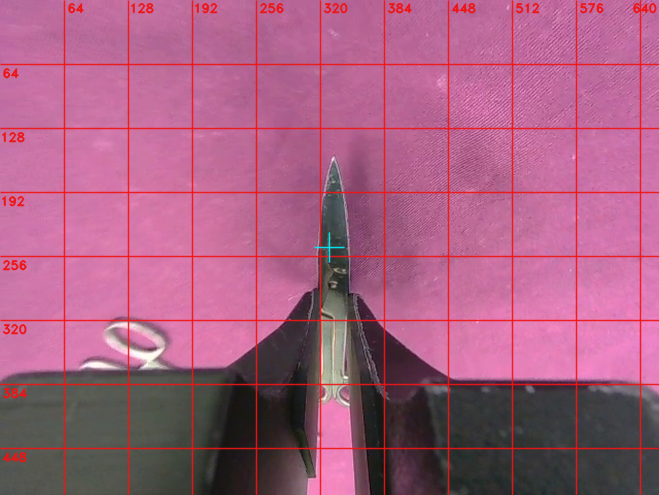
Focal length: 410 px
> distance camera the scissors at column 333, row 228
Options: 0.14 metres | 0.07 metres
0.14 metres
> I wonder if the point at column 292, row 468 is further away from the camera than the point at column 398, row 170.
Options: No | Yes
No
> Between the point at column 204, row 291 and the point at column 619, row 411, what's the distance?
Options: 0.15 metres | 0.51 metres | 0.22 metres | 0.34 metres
0.15 metres
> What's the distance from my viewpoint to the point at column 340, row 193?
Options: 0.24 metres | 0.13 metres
0.13 metres
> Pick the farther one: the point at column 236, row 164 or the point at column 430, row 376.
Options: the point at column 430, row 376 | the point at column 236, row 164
the point at column 236, row 164
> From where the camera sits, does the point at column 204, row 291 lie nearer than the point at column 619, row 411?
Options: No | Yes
No
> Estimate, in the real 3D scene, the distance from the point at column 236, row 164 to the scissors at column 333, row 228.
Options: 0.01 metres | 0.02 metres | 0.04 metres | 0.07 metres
0.04 metres
